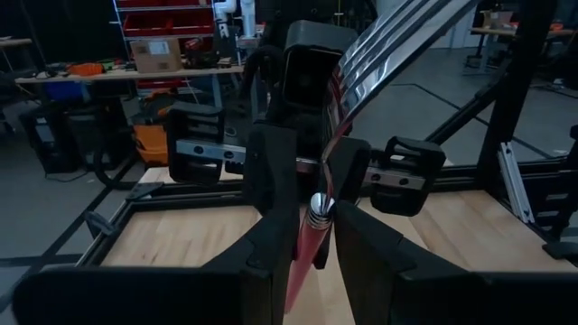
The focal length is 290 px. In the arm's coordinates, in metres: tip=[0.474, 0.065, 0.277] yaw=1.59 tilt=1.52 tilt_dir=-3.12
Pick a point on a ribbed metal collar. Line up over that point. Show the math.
Ribbed metal collar: pixel (321, 209)
Going straight down, the gripper lands at: (318, 218)
Offset right in the image: about 0.001 m
Offset up in the image: about 0.004 m
Image right, in the arm's axes = (cos(yaw), sin(yaw)) = (cos(1.59), sin(1.59)) = (-0.019, 1.000)
Image up, in the arm's axes = (-sin(yaw), cos(yaw)) = (-1.000, -0.019)
Move = offset right * image right + offset up * image up = 0.001 * (-0.019, 1.000) + 0.004 * (-1.000, -0.019) = (-0.004, 0.001) m
Target = tip + move = (0.474, 0.065) + (-0.004, 0.001) = (0.470, 0.066) m
Length of the move = sqrt((-0.004)^2 + 0.001^2) = 0.004 m
Lined up before the move (within 0.02 m)? 0.004 < 0.02, so yes
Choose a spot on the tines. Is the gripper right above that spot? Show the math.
Tines: pixel (397, 37)
Going straight down, the gripper lands at: (318, 218)
Offset right in the image: about 0.023 m
Offset up in the image: about -0.006 m (measured in the arm's xy plane; from this camera angle, the point appears above the landing spot)
Image right, in the arm's axes = (cos(yaw), sin(yaw)) = (cos(1.59), sin(1.59)) = (-0.019, 1.000)
Image up, in the arm's axes = (-sin(yaw), cos(yaw)) = (-1.000, -0.019)
Move = offset right * image right + offset up * image up = 0.023 * (-0.019, 1.000) + (-0.006) * (-1.000, -0.019) = (0.006, 0.023) m
Target = tip + move = (0.474, 0.065) + (0.006, 0.023) = (0.480, 0.088) m
Length of the move = sqrt(0.006^2 + 0.023^2) = 0.024 m
Lined up (within 0.02 m)? 0.024 >= 0.02, so no
